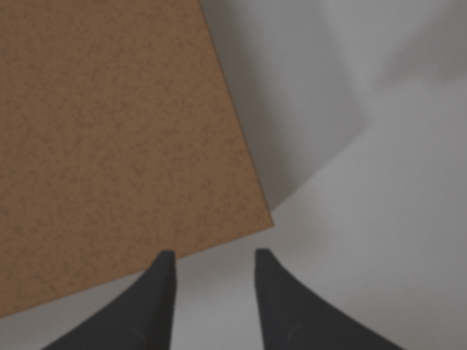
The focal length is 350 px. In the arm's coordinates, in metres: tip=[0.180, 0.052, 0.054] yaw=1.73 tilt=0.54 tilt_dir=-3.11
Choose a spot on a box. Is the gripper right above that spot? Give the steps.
Box: pixel (57, 109)
Where the gripper would land: (204, 246)
Error right in the picture ≈ -0.055 m
Error up in the picture ≈ 0.051 m
Picture right, in the arm's axes = (cos(yaw), sin(yaw)) = (cos(1.73), sin(1.73)) = (-0.159, 0.987)
Picture up, in the arm's axes = (-sin(yaw), cos(yaw)) = (-0.987, -0.159)
Move = error right × picture right + error up × picture up = -0.055 × (-0.159, 0.987) + 0.051 × (-0.987, -0.159) = (-0.042, -0.062) m
New position = tip + move = (0.180, 0.052) + (-0.042, -0.062) = (0.138, -0.010) m
Distance to move = √((-0.042)² + (-0.062)²) = 0.075 m
Lined up (within 0.02 m)? 0.075 ≥ 0.02, so no
